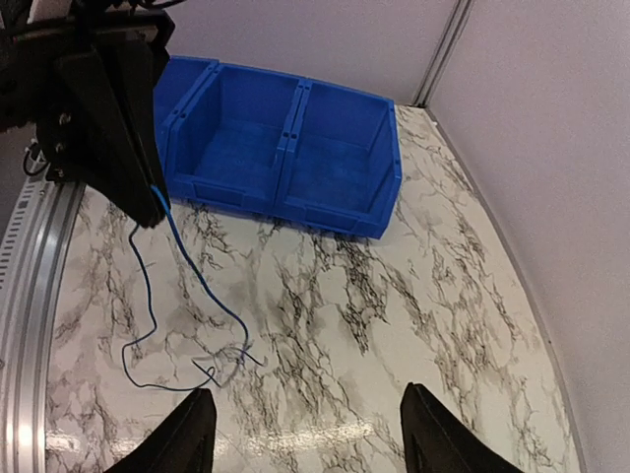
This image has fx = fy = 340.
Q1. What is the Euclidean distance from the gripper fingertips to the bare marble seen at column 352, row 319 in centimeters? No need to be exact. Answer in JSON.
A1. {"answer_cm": 33}

